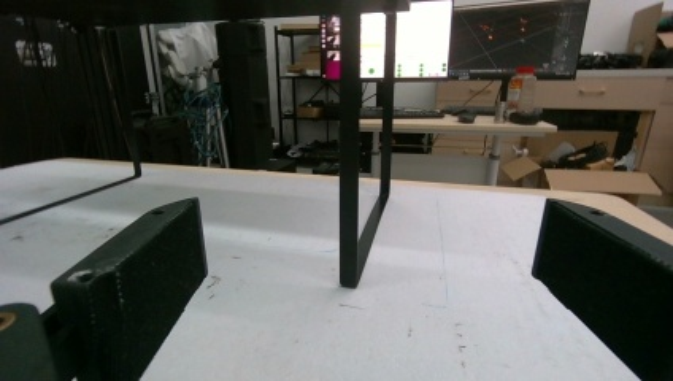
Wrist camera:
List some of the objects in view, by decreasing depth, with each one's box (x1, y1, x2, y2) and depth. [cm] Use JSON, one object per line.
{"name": "cardboard box", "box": [297, 105, 324, 119], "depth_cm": 313.4}
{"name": "wooden drawer cabinet", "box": [436, 81, 500, 108], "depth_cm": 234.0}
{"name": "cardboard box", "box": [627, 3, 663, 67], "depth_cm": 216.4}
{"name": "wooden drawer cabinet", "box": [535, 78, 665, 111], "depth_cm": 200.1}
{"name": "cardboard box", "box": [502, 132, 662, 203], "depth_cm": 198.5}
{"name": "wooden drawer cabinet", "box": [640, 79, 673, 194], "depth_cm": 196.1}
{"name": "black keyboard", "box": [441, 106, 495, 116], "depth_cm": 155.8}
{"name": "black keyboard", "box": [360, 106, 444, 119], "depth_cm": 154.6}
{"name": "computer monitor", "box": [321, 0, 454, 81], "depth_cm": 153.0}
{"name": "computer monitor", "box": [449, 0, 589, 79], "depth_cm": 150.4}
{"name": "black computer mouse", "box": [457, 113, 476, 124], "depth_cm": 130.9}
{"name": "clear plastic bottle", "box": [508, 67, 536, 114], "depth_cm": 128.7}
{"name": "white desk", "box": [360, 116, 557, 186], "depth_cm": 127.2}
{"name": "white desk", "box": [0, 160, 636, 381], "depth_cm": 23.1}
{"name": "black metal stand", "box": [340, 3, 397, 289], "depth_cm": 22.2}

